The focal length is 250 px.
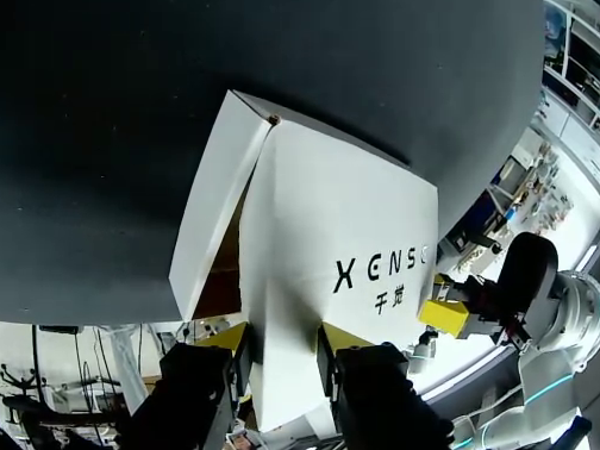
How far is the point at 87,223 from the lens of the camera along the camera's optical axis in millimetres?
101

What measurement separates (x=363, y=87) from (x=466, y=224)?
4.122m

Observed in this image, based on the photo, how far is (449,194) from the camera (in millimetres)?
378

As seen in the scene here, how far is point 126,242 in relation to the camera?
0.413 feet

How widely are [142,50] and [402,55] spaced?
0.151m

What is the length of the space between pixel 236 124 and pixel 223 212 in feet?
0.122

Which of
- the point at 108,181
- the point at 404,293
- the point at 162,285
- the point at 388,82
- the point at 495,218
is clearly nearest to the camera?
the point at 108,181

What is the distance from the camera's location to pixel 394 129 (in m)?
0.182

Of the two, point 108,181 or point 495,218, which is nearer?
point 108,181

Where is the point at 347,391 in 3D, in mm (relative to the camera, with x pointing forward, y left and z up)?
(64, -15, -50)

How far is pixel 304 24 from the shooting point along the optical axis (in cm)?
9.1

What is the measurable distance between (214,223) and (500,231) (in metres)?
4.516

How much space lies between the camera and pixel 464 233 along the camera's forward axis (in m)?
3.225

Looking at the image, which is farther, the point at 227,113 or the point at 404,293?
the point at 404,293

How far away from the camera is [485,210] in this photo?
3.350 meters

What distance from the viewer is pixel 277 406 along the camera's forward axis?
0.109 metres

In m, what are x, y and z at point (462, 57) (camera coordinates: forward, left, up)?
(0.153, -0.149, 0.152)

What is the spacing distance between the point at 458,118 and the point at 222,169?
0.259m

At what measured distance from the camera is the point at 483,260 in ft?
11.534

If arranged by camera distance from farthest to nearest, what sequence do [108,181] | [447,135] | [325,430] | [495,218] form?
[325,430] > [495,218] > [447,135] > [108,181]

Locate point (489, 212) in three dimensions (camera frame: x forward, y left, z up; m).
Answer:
(3.299, -3.150, 0.240)

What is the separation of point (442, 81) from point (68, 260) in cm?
30.7

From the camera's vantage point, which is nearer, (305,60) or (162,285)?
(305,60)
